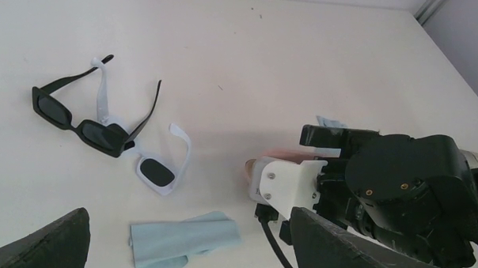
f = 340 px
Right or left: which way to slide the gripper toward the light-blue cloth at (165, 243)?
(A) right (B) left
(B)
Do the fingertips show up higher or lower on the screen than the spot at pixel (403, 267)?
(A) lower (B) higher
(B)
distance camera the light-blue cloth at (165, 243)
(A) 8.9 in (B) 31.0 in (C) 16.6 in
(C)
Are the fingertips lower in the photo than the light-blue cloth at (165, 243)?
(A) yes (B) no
(B)
